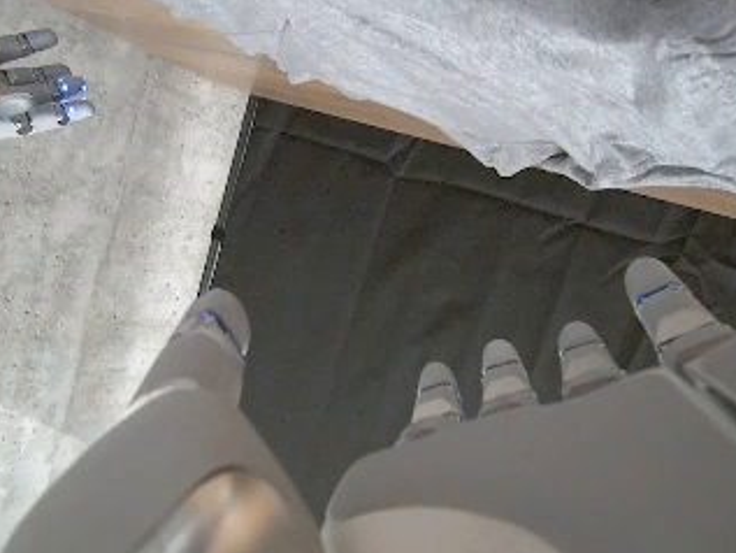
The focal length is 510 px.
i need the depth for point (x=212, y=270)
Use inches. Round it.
Looks like 42 inches.
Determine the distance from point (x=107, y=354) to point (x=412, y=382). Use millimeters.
Estimated: 716 millimeters.
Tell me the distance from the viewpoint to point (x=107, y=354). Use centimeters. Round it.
109 centimeters from the camera.
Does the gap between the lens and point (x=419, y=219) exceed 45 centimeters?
Yes
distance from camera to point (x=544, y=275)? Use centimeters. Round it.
Roughly 65 centimeters.
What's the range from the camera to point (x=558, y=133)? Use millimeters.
372 millimeters.
